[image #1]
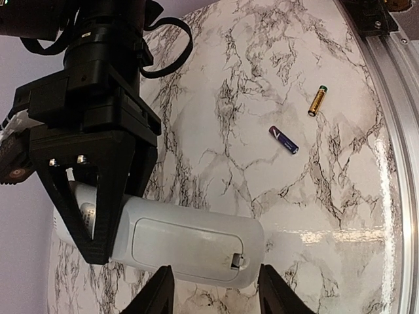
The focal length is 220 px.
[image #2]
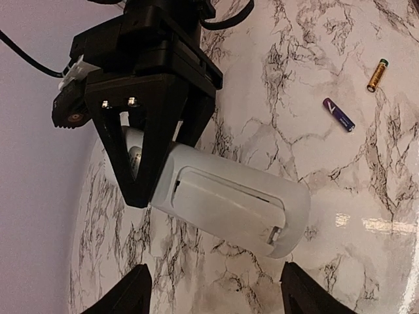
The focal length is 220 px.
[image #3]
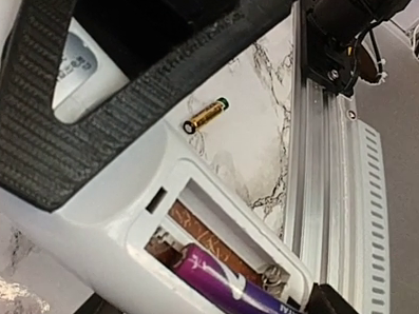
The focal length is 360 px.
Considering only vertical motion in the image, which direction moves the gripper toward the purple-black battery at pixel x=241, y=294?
up

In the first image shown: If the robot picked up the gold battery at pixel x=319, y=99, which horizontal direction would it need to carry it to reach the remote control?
left

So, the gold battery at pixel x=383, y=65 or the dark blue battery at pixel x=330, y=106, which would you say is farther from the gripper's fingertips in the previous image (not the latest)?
gold battery

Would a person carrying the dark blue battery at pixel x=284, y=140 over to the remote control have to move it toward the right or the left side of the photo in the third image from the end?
left

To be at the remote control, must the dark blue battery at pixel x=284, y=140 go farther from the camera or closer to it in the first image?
closer

